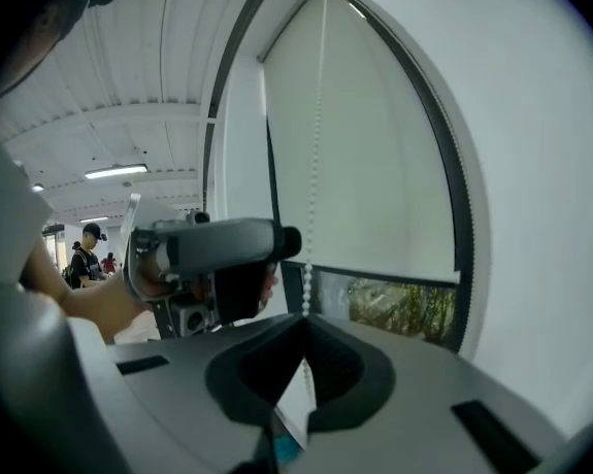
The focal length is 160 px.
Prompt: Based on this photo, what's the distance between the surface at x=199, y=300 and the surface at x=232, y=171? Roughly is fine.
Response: 76 cm.

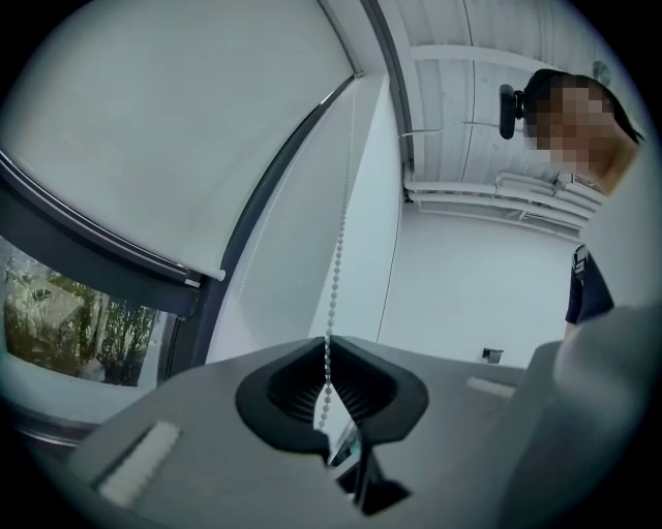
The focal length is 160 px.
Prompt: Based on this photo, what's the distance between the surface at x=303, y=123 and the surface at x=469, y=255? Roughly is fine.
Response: 199 cm.

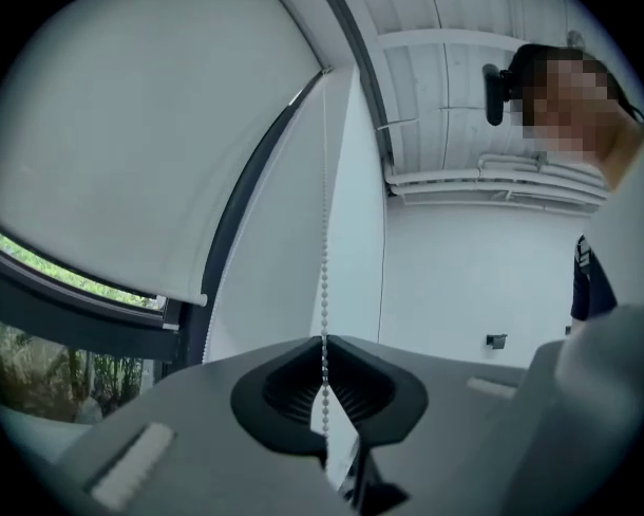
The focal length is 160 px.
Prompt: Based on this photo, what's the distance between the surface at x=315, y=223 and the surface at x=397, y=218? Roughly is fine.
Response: 191 cm.

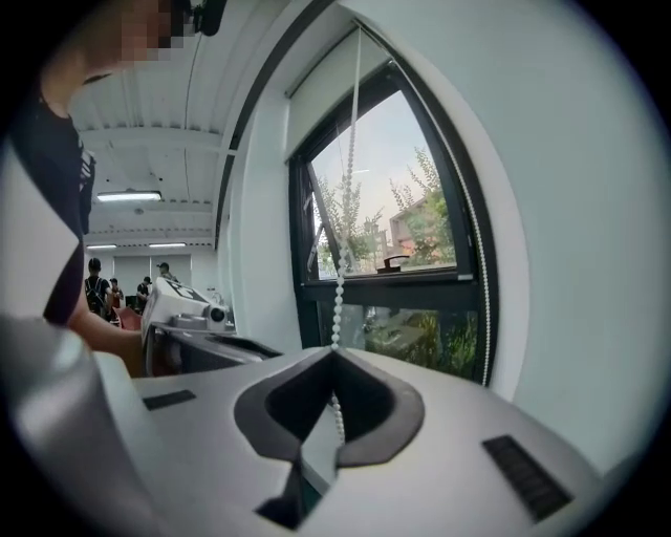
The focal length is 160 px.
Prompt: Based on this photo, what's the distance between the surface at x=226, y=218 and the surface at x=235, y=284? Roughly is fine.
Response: 229 cm.

